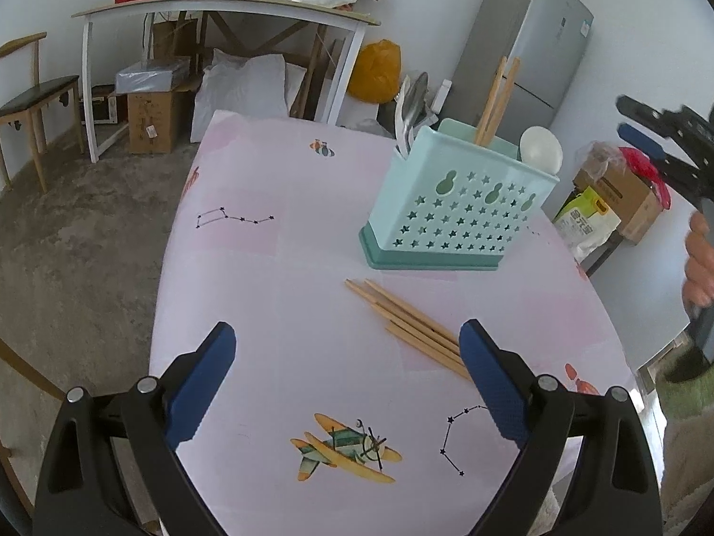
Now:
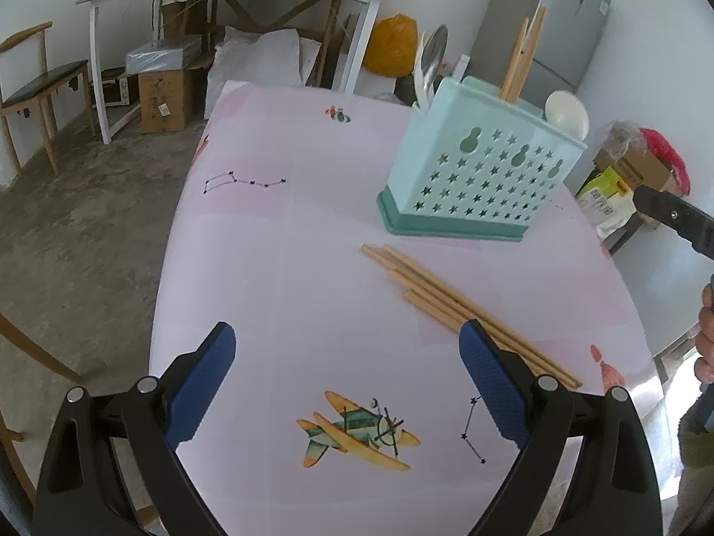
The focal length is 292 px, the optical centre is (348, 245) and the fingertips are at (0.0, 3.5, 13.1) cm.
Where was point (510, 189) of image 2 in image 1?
[485, 223]
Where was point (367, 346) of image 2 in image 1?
[352, 373]
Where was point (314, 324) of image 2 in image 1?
[303, 353]
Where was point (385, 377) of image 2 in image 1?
[369, 400]
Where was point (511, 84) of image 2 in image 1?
[486, 126]
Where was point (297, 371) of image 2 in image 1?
[289, 395]
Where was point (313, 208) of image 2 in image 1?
[300, 244]
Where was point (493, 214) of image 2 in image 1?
[468, 247]
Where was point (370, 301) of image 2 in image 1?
[353, 332]
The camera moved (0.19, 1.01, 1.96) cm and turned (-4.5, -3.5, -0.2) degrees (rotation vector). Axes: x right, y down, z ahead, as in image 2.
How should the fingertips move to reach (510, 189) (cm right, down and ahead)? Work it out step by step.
Match in image 1: (485, 223)
Lens distortion: too large to triangulate
Depth by eye ≈ 24.3 cm
Right of the camera ≈ 15.5 cm
Down from the camera ≈ -5.3 cm
Offset = (right, down, depth) − fingertips = (15.5, -5.3, 24.3) − (0.0, 3.5, 13.1) = (15.5, -8.8, 11.2) cm
Would the fingertips close on that exact spot? no
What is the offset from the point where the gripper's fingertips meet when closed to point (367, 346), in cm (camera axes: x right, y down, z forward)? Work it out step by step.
Match in image 1: (352, 373)
Lens distortion: small
Without the rotation = (352, 373) rotated by (4.5, 3.5, 0.2) degrees = (369, 347)
Parallax in x = 369 − 367 = 2 px, too small to triangulate
Depth by eye ≈ 17.9 cm
Right of the camera ≈ 1.2 cm
Down from the camera ≈ 6.5 cm
Offset = (right, down, depth) − fingertips = (1.2, 6.5, 17.9) − (0.0, 3.5, 13.1) = (1.2, 3.0, 4.8) cm
Would the fingertips close on that exact spot? no
